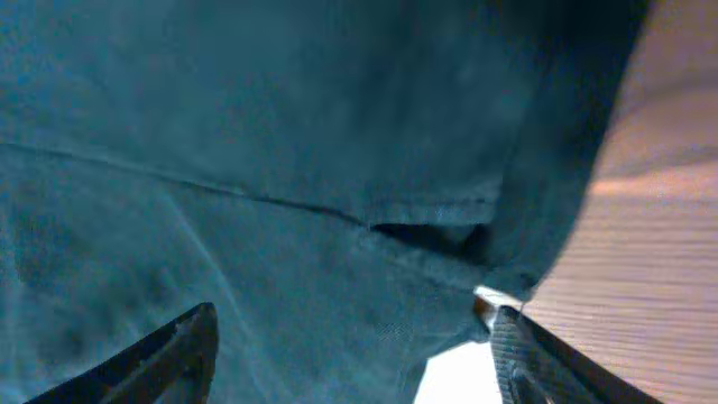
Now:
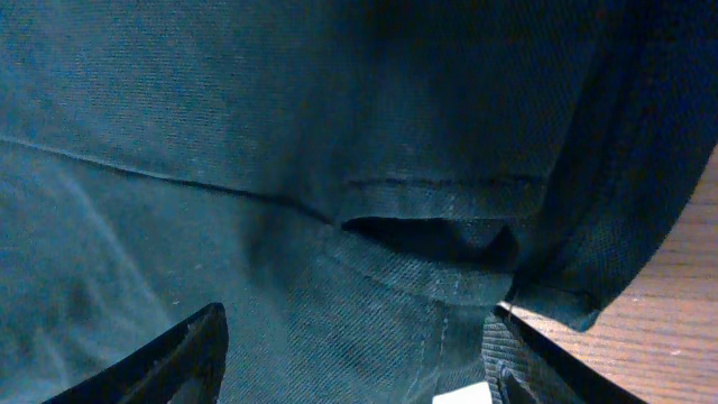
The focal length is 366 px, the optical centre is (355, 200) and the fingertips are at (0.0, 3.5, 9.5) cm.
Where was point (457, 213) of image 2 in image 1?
[442, 222]
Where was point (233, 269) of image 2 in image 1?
[290, 258]
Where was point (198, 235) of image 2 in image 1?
[264, 233]
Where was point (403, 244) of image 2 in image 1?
[409, 240]
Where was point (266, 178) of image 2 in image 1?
[319, 196]
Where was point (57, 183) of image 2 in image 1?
[152, 196]
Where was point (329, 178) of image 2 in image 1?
[363, 198]
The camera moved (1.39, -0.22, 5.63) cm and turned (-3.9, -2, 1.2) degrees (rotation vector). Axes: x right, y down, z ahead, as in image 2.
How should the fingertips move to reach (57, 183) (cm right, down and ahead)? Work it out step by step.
Same point in image 1: (152, 196)
Lens distortion: small
Without the rotation = (152, 196) rotated by (3.9, 2, -1.2) degrees = (168, 175)
Parallax in x = 168 - 57 = 111 px
Pixels from centre = 168 - 355 = -187 px
Depth = (focal length * move right - pixels from centre * move ahead) / parallax = (366 * 1.39 - (-187) * 5.63) / 111 = (508.74 - (-1052.81)) / 111 = 1561.55 / 111 = 14.1 cm
Right of the camera ~ -11.7 cm
Down from the camera ~ -0.7 cm
Offset = (right, down, depth) - fingertips = (-11.7, -0.7, 14.1) - (0.0, 3.5, 9.5) = (-11.7, -4.2, 4.6) cm
Would closing now pinch that exact spot? no
